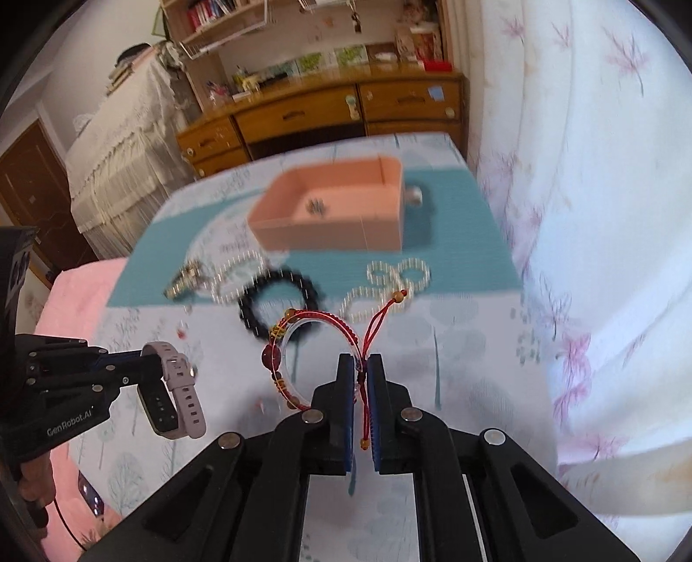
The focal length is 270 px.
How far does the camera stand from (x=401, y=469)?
0.06m

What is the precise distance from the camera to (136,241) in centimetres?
138.0

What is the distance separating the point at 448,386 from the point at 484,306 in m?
0.08

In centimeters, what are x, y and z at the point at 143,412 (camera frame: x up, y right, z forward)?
(-15.0, -24.6, 22.5)

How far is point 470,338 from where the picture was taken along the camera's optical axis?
0.21 meters

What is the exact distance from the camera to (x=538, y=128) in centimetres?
30.2

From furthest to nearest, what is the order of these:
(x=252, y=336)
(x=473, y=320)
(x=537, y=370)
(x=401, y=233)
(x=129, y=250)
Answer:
(x=129, y=250) → (x=401, y=233) → (x=252, y=336) → (x=473, y=320) → (x=537, y=370)

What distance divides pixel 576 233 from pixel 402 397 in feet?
1.03

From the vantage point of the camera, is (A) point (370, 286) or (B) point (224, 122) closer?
(A) point (370, 286)

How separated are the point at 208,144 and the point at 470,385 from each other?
1.26 m

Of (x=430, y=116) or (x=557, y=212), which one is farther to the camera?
(x=430, y=116)

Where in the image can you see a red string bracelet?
(298, 348)

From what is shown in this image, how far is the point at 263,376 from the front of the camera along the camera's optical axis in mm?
227

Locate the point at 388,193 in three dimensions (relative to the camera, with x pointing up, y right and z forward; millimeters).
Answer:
(120, 57, 350)

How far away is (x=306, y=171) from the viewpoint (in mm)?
371

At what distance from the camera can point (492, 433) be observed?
0.200 feet

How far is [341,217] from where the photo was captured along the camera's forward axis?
270mm

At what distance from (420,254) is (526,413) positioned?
7.34 inches
